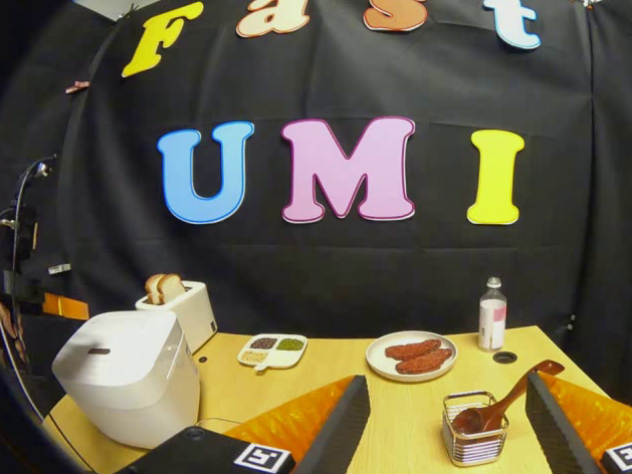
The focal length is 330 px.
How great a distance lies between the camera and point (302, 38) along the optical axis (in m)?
0.806

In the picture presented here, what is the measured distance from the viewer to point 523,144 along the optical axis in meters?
0.772

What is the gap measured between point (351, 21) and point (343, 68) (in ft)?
0.671

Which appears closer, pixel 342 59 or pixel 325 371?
pixel 325 371

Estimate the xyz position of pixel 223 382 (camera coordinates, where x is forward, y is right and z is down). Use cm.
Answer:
(63.1, -23.6, 34.3)

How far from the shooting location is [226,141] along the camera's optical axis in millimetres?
871

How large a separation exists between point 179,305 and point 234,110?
0.590 meters

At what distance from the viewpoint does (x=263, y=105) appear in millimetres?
847

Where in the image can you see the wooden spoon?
(510, 395)

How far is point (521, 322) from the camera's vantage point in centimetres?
83.6

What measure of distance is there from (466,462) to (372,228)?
669 millimetres

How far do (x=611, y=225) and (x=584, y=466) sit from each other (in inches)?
40.82

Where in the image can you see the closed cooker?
[124,370]

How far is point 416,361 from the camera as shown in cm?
61.6

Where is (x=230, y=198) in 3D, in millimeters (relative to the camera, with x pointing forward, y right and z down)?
(891, -249, -118)

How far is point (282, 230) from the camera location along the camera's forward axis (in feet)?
2.916

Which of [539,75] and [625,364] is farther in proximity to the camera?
[539,75]

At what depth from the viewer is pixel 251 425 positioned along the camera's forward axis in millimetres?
105

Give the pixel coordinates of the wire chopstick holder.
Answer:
(473, 442)
